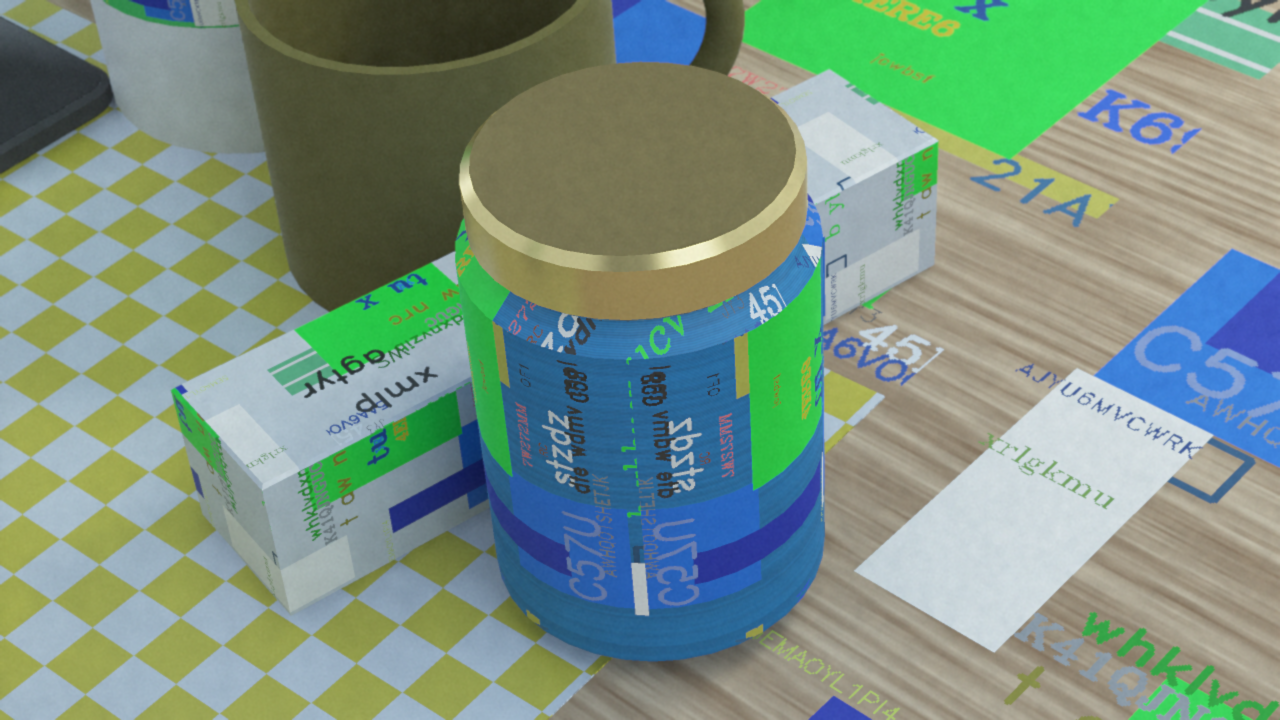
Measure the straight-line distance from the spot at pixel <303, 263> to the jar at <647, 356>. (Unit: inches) 6.8
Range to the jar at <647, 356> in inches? 16.2
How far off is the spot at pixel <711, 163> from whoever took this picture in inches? 16.6
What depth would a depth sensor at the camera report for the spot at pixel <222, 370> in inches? 19.3
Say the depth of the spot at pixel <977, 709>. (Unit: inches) 18.1
